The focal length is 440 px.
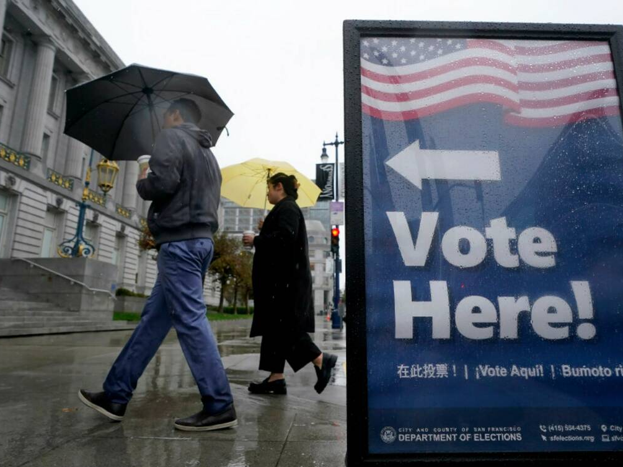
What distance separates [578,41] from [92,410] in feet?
11.3

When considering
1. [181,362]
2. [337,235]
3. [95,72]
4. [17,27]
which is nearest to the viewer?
[181,362]

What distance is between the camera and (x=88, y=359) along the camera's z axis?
575 cm

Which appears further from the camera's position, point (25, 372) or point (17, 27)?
point (17, 27)

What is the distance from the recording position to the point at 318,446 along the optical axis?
86.3 inches

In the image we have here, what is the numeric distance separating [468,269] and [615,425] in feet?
2.53

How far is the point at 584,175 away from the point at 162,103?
3154 mm

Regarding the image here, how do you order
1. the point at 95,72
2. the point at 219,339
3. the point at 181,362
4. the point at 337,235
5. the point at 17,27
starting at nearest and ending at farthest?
the point at 181,362
the point at 219,339
the point at 337,235
the point at 17,27
the point at 95,72

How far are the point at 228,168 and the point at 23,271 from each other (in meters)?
13.6

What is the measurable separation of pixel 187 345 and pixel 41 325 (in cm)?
1104

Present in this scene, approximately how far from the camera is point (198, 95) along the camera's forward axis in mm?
3463

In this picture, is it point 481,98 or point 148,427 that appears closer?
point 481,98

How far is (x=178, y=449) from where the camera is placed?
2.13 metres

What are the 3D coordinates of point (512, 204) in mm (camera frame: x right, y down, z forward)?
(833, -120, 1801)

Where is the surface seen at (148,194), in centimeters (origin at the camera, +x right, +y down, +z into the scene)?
(-97, -23, 270)

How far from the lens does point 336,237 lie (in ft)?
54.7

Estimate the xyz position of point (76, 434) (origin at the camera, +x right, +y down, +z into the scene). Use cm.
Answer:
(-121, 104, 237)

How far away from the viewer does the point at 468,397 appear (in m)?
1.65

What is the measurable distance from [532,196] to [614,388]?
796 mm

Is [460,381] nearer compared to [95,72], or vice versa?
[460,381]

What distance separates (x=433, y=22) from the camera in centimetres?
197

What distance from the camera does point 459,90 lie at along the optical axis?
192 centimetres

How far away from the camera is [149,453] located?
2076 mm
